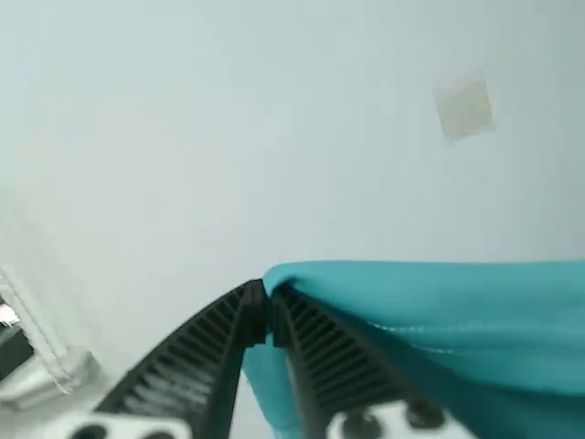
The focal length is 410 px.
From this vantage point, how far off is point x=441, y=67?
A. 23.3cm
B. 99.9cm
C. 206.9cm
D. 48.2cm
D. 48.2cm
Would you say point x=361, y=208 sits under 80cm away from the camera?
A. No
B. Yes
B. Yes
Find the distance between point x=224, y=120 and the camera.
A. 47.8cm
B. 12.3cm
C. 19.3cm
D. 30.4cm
A. 47.8cm
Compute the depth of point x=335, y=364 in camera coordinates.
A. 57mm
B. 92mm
B. 92mm
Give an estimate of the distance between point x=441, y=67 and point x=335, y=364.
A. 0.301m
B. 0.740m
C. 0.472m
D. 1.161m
C. 0.472m
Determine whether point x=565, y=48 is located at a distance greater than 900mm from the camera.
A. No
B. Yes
A. No
